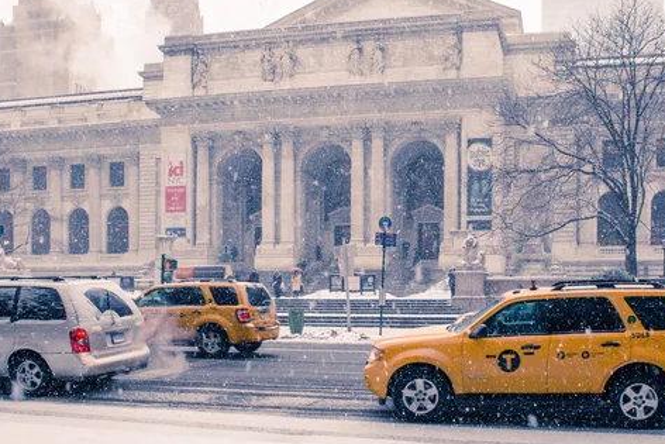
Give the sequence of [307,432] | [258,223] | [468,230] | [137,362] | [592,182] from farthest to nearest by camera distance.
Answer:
1. [258,223]
2. [468,230]
3. [592,182]
4. [137,362]
5. [307,432]

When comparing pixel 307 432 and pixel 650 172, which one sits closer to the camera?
pixel 307 432

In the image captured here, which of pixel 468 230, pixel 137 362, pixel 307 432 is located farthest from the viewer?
pixel 468 230

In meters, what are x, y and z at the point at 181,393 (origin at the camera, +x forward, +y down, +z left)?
(13.03, 2.68, 2.36)

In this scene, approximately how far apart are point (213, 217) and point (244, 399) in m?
46.3

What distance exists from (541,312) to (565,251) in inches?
1728

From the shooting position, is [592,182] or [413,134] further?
[413,134]

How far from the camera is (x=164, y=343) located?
66.7ft

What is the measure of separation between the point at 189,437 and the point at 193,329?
10715 mm

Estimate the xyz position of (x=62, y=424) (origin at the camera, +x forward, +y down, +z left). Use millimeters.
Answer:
(9935, 2397, 3184)

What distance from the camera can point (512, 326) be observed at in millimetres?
10399

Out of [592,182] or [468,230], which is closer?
[592,182]

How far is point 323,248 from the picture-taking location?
5973cm

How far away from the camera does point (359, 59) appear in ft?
174

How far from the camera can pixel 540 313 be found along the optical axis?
34.1ft

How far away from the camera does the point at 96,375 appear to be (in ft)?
40.9

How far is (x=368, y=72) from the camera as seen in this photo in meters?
52.7

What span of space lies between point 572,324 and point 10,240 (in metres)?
65.6

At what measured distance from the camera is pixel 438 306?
37.6 metres

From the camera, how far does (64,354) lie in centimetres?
1238

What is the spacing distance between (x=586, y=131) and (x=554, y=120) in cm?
147

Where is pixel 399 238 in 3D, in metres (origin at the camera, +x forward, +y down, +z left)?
(55.93, 1.14, -4.53)

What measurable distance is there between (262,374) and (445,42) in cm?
3911
